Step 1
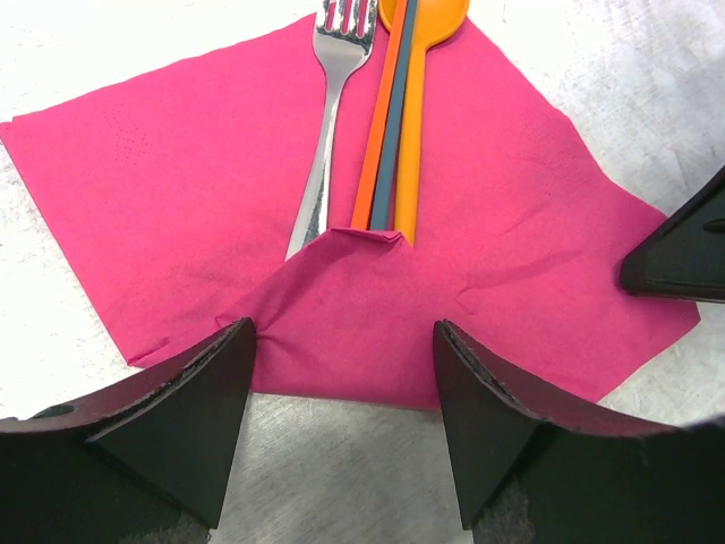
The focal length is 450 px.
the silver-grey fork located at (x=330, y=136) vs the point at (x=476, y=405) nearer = point at (x=476, y=405)
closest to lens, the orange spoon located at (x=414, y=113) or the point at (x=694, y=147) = orange spoon located at (x=414, y=113)
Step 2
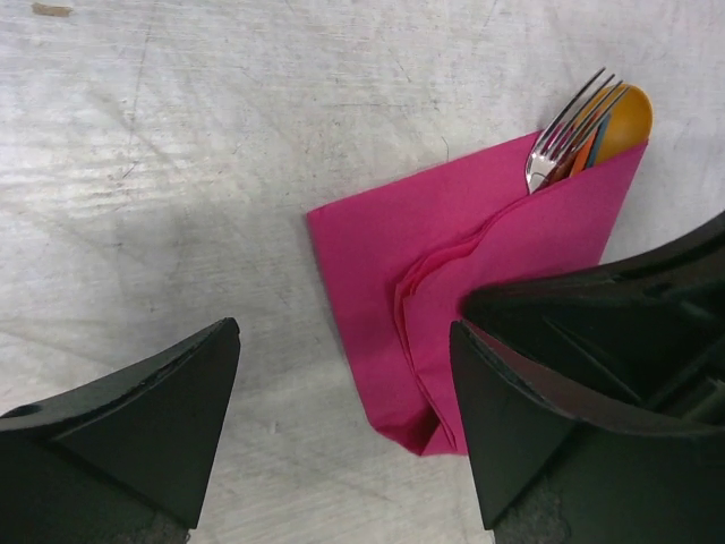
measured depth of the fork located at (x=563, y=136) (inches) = 9
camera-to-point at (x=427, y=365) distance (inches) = 8
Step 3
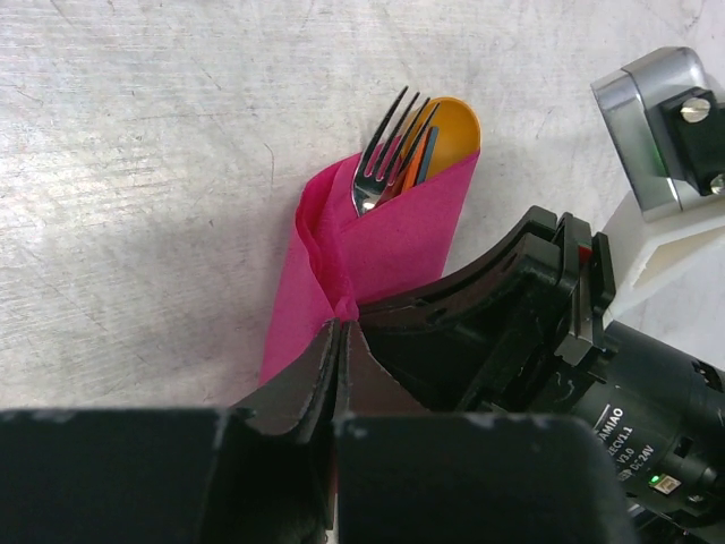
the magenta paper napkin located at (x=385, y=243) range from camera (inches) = 9
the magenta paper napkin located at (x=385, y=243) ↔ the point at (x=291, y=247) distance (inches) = 2
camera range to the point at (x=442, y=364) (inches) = 7
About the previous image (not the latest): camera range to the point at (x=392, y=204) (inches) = 8
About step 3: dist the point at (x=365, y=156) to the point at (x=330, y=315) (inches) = 4
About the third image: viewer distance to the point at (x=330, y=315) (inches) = 7
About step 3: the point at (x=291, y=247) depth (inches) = 8
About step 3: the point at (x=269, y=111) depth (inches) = 8
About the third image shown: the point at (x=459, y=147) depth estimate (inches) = 9
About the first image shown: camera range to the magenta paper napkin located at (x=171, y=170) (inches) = 7
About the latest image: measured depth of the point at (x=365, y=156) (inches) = 9
